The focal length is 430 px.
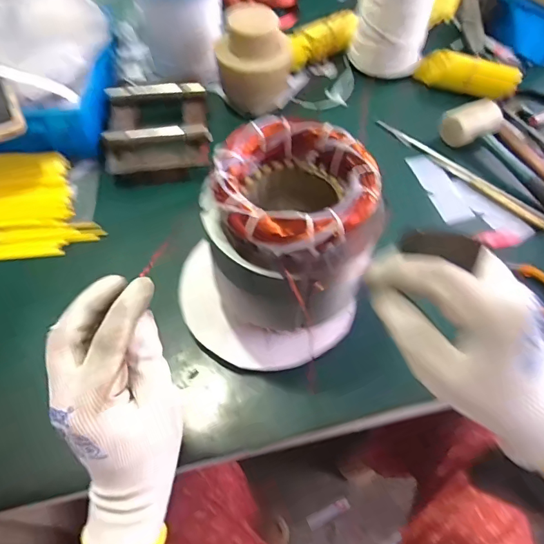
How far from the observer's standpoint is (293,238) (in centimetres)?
32.7

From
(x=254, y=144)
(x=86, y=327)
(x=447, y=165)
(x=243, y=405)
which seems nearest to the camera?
(x=86, y=327)

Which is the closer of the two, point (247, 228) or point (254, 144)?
point (247, 228)

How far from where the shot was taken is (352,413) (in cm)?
44.3

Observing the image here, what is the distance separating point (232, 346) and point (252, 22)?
0.440 m

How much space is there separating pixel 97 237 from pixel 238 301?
0.233 m

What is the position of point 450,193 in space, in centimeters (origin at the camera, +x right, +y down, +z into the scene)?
(24.7, -10.9, 60.0)

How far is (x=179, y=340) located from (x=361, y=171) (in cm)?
25.6

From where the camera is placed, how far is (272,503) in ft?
3.777

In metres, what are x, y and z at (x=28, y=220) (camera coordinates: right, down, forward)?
(-0.305, -0.065, 0.543)

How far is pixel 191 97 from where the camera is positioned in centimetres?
63.7

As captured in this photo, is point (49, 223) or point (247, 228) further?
point (49, 223)

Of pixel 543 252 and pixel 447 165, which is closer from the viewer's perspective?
pixel 543 252

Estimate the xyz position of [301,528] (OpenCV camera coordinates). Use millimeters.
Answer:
(78, 667, 1129)

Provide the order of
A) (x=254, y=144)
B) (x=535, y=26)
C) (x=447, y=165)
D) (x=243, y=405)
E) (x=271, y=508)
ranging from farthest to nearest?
(x=271, y=508) > (x=535, y=26) > (x=447, y=165) > (x=243, y=405) > (x=254, y=144)

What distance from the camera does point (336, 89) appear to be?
2.353 feet

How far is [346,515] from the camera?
1063 mm

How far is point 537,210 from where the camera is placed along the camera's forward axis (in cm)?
58.0

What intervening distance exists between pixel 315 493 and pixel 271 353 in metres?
0.873

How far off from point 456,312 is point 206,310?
301mm

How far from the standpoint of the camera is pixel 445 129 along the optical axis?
25.39 inches

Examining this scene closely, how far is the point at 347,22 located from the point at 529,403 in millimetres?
701

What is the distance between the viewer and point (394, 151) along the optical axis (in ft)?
2.140
